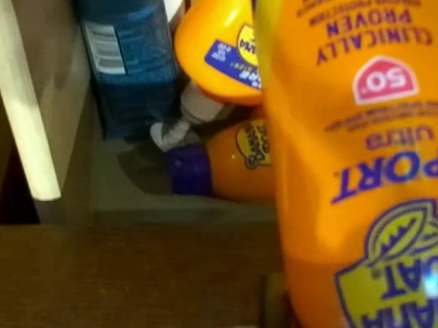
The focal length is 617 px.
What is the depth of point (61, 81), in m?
0.29
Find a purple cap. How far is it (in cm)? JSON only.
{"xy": [191, 170], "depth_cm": 38.8}
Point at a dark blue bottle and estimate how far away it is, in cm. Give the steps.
Location: (127, 30)
Endpoints: (85, 43), (169, 29)
Span in pixels = √((169 - 85)² + (43 - 29)²) = 85 px
Real span ≈ 4.8 cm
Depth = focal length × real span / span in pixels = 617 × 4.8 / 85 = 34.8 cm
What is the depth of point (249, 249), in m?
0.26
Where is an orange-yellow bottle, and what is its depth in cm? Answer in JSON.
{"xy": [216, 36], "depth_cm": 35.1}
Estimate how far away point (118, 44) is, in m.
0.35
